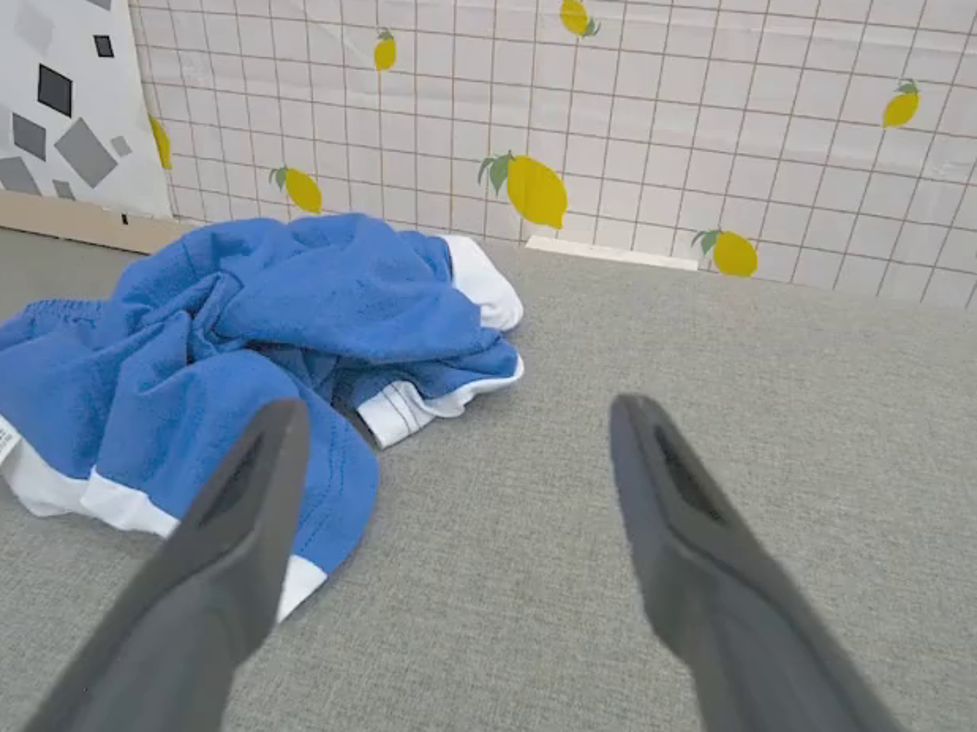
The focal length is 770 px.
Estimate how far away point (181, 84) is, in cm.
105.3
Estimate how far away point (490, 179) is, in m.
0.987
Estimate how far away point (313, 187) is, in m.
1.075
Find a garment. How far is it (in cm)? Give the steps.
Location: (323, 310)
Edges: (99, 518), (383, 223)
Apparent size = √((383 − 99)² + (518 − 223)²) = 409 px
Actual size ≈ 16.0 cm
Distance = focal length × actual size / apparent size = 770 × 16.0 / 409 = 30.1 cm
